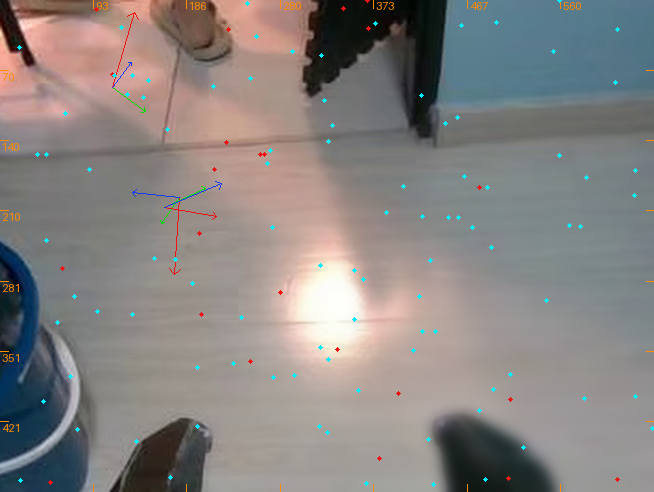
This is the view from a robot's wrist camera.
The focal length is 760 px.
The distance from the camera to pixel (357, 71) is 54.9 inches.
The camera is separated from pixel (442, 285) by 41.1 inches.
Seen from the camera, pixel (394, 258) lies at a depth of 42.6 inches.
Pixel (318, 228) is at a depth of 44.5 inches.
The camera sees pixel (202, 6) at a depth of 55.8 inches.
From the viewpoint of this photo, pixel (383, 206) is 45.4 inches away.
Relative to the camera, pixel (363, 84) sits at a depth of 53.8 inches.
